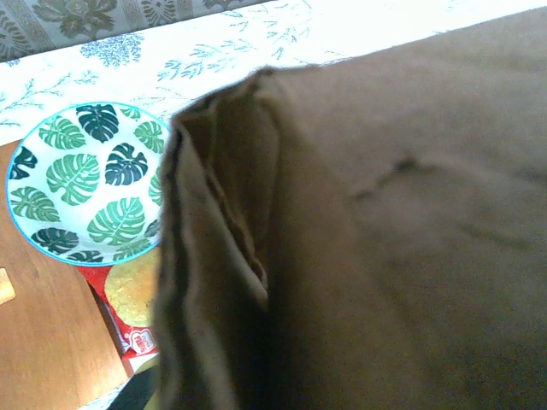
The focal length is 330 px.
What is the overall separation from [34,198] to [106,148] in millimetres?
67

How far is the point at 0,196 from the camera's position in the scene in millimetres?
259

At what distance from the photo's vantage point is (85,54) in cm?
31.4

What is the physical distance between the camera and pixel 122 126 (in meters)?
0.26

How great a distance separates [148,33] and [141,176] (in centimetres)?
15.3

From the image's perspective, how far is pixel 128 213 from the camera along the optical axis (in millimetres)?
277

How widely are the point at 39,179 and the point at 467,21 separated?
0.48 meters

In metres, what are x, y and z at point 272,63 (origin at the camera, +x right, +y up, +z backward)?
(-0.004, 0.147, -0.343)

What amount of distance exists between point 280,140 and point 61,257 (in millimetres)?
168

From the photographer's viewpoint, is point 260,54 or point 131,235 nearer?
point 131,235

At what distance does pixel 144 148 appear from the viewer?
279mm

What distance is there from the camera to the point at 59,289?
0.817ft

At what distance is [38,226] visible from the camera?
229 mm

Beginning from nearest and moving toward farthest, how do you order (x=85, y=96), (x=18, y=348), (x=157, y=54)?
(x=18, y=348) → (x=85, y=96) → (x=157, y=54)

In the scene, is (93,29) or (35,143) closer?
(35,143)

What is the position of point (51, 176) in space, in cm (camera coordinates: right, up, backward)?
(-17.3, 2.3, -25.4)

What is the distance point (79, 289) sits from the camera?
0.824 feet

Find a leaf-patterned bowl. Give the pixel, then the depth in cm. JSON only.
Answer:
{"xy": [85, 179], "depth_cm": 27.6}
